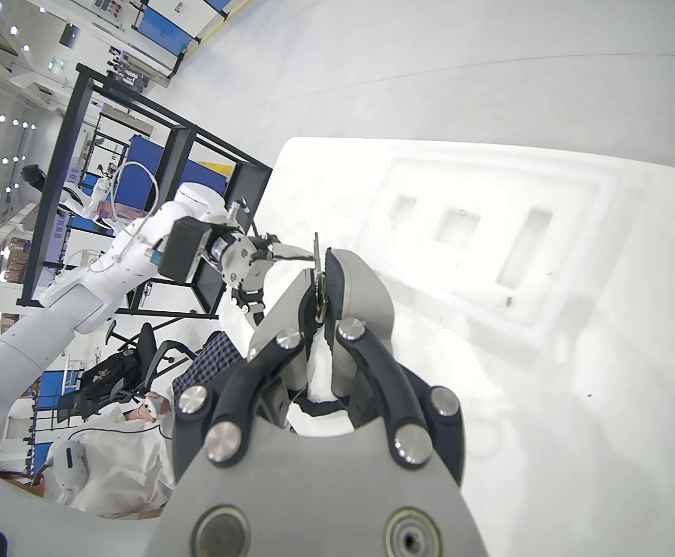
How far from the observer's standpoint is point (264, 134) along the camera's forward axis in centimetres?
206.9

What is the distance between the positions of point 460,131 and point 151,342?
89.97 inches

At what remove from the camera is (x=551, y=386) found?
0.27 m

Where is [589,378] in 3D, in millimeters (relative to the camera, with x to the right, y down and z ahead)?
(285, 121, 249)

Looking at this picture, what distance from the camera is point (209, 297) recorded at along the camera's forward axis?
129.6cm

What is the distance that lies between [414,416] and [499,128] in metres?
1.26

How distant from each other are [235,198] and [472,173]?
1.22 m

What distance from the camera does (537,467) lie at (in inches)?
10.29

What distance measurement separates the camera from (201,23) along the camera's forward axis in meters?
3.75

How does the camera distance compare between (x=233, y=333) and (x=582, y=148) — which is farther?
(x=582, y=148)

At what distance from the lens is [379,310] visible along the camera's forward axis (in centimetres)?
9.5

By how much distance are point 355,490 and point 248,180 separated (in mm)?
1367

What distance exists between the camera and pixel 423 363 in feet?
1.22

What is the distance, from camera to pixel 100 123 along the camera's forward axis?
3555 millimetres

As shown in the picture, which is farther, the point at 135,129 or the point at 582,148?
the point at 135,129

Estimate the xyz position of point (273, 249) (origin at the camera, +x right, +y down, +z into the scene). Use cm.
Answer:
(-7.6, -2.4, 34.1)

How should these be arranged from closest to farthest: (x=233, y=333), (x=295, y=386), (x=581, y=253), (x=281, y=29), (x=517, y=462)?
(x=295, y=386), (x=581, y=253), (x=517, y=462), (x=233, y=333), (x=281, y=29)
